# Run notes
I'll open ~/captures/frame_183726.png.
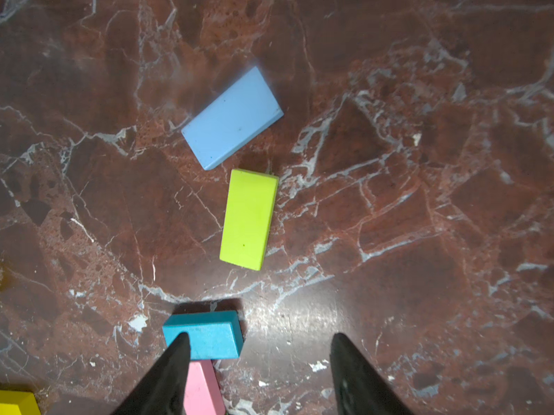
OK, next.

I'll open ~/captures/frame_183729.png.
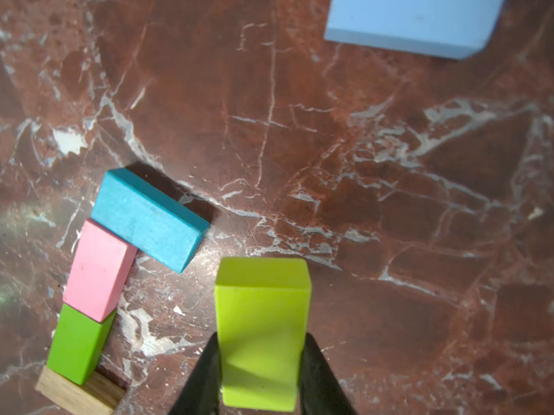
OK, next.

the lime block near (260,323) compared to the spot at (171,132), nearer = lime block near (260,323)
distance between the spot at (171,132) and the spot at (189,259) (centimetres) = 6.7
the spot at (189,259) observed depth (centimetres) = 13.1
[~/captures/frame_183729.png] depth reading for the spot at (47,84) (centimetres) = 12.3
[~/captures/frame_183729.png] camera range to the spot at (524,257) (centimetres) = 13.2
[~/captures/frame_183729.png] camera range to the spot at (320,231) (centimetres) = 13.5
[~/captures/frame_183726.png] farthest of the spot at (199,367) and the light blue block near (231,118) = spot at (199,367)
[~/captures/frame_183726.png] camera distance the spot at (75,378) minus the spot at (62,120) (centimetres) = 5.3
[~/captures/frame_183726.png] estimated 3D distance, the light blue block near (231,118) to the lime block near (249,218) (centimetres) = 6.0
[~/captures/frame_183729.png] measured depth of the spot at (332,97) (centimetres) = 11.7
